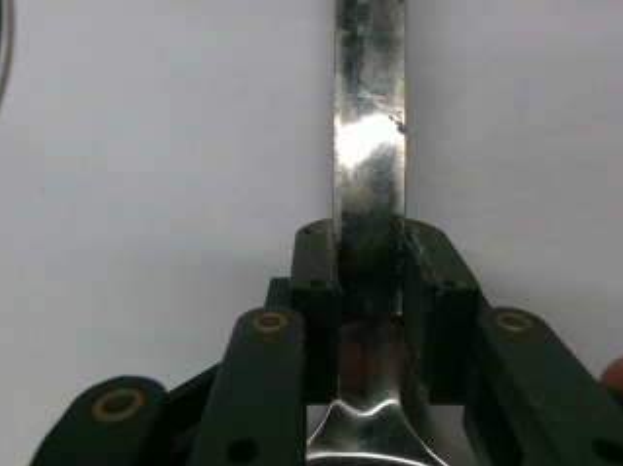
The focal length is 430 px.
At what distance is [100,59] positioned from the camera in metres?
0.13

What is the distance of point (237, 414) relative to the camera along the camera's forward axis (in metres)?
0.05

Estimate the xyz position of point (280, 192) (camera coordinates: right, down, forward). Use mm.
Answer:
(-8, -11, 118)

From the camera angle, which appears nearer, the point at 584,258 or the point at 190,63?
the point at 584,258

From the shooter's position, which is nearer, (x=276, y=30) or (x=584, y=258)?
(x=584, y=258)

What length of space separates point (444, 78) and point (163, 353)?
109 mm

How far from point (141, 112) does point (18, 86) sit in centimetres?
4.6

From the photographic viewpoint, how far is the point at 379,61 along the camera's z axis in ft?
0.29

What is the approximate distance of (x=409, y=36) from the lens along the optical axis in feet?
0.37

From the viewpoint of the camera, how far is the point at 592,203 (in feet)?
0.33

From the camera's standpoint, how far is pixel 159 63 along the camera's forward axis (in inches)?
5.08

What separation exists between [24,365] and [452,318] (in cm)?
13.1

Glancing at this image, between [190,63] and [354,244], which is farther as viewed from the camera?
[190,63]

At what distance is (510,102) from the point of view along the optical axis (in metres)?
0.11

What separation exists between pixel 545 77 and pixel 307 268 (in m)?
0.08

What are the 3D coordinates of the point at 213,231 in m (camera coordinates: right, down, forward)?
(-0.027, -0.001, 0.122)

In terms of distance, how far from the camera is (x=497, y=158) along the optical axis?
0.11 m

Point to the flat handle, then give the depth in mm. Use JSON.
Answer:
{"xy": [370, 117], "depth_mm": 89}
